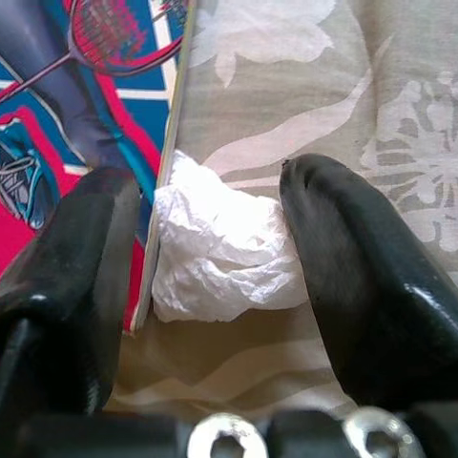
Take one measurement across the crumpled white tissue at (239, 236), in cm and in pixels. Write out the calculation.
Real size ≈ 3.6 cm
Endpoints: (159, 236), (289, 236)
Size in the image = 289 - 159 = 130 px
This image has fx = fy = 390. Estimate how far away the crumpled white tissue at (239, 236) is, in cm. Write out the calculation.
Distance = focal length × real size / size in the image = 390 × 3.6 / 130 = 10.8 cm
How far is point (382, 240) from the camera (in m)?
0.060
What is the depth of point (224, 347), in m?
0.127
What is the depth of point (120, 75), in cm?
12.1
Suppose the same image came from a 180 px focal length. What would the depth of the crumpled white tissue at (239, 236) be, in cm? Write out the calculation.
Distance = focal length × real size / size in the image = 180 × 3.6 / 130 = 5.0 cm
